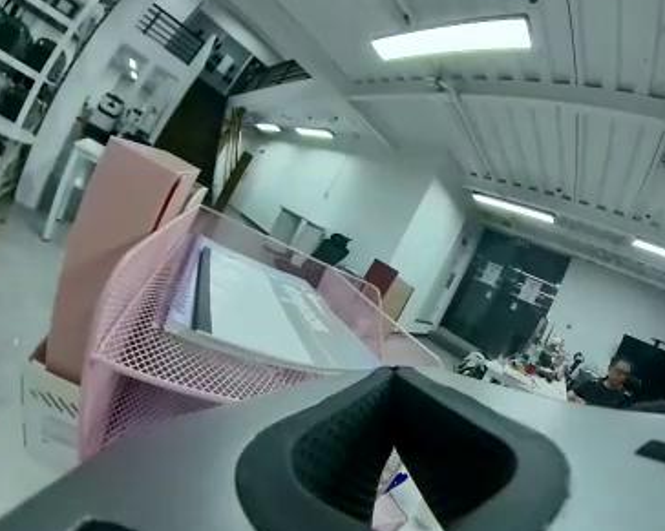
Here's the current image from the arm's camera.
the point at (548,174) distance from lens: 248 cm
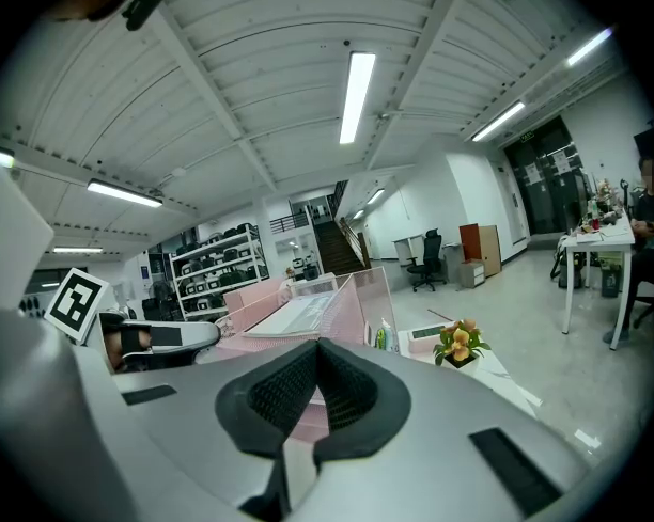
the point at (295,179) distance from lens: 303 cm
